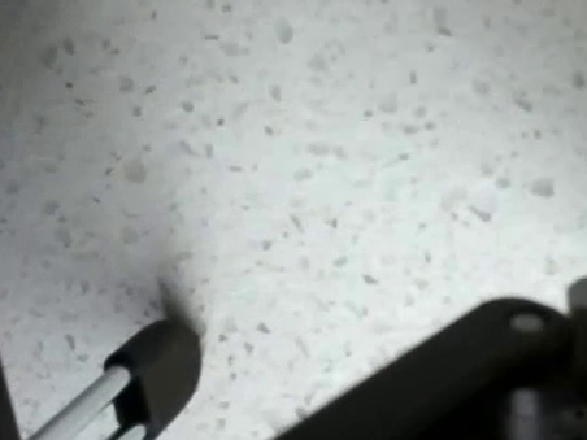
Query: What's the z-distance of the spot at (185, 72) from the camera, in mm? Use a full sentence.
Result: Along the camera's viewing axis, the spot at (185, 72) is 195 mm out.
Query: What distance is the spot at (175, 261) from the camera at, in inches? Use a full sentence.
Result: The estimated depth of the spot at (175, 261) from the camera is 8.3 in.
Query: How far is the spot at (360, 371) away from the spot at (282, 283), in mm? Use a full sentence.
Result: The actual distance between the spot at (360, 371) and the spot at (282, 283) is close to 25 mm.
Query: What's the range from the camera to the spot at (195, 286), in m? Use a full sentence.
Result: The distance between the lens and the spot at (195, 286) is 0.210 m.
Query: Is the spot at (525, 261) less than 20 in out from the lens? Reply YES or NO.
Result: YES
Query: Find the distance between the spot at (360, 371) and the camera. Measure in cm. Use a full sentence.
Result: The distance from the camera to the spot at (360, 371) is 20.5 cm.
